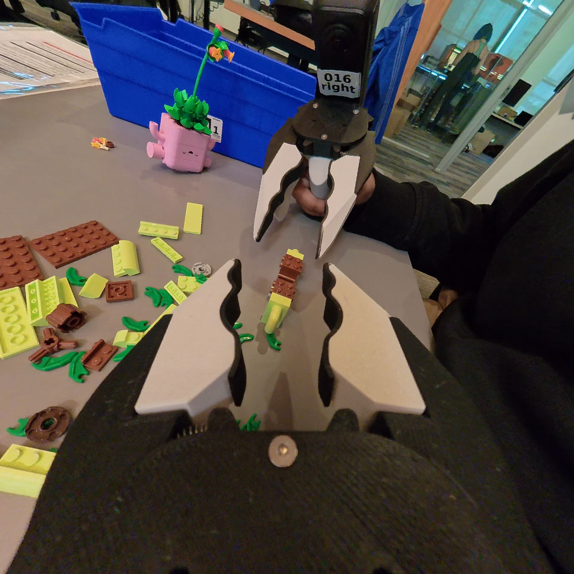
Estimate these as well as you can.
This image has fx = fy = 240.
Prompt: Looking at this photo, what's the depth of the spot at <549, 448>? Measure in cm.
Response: It's 16.0 cm away.

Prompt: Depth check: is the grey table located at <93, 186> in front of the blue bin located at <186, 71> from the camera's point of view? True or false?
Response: true

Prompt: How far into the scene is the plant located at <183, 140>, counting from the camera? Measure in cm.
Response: Somewhere near 26.7 cm.

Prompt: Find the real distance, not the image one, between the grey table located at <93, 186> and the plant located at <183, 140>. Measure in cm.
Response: About 10.4 cm apart.

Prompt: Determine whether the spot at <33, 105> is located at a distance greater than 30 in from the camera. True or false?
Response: false

